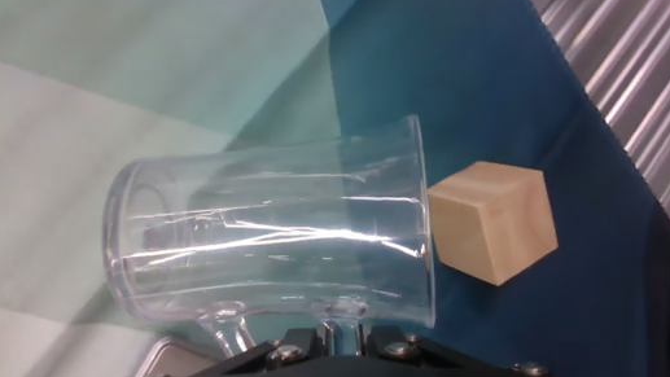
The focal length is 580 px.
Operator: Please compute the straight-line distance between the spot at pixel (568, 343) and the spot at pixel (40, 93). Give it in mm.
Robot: 457
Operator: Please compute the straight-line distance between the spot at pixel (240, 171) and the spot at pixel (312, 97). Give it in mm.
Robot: 89
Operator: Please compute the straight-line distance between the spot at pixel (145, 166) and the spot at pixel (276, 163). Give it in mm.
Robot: 70
